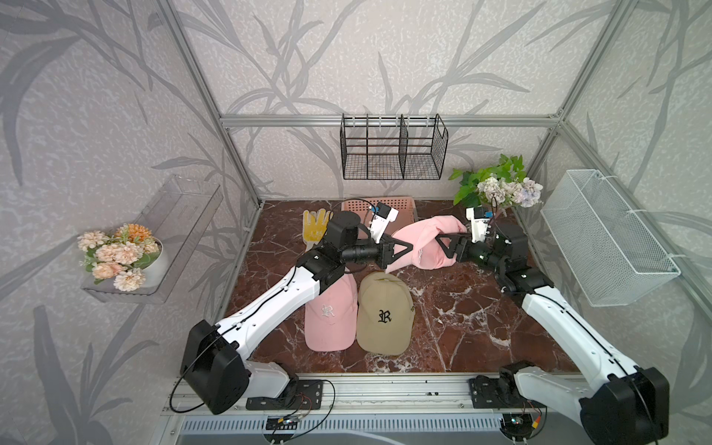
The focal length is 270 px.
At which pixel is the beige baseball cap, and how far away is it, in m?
(386, 314), 0.831 m
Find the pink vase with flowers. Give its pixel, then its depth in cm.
(499, 188), 85.2 cm
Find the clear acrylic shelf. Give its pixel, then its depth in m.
(181, 214), 0.758 m
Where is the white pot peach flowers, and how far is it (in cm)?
(131, 256), 51.8 cm
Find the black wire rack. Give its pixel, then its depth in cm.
(371, 148), 106.8 cm
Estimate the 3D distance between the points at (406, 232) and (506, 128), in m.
0.648
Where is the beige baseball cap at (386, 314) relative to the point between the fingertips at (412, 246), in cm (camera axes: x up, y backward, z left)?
-21.9, -14.2, 6.1
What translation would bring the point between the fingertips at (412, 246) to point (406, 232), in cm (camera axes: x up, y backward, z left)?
3.5, 0.3, 1.5
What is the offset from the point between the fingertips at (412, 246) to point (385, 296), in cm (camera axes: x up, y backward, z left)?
-16.7, -14.7, 6.3
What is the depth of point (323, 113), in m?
0.962
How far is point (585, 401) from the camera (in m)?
0.458
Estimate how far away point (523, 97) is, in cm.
92.9
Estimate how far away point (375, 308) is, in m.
0.852
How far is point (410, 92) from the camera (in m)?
0.910
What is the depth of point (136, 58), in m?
0.652
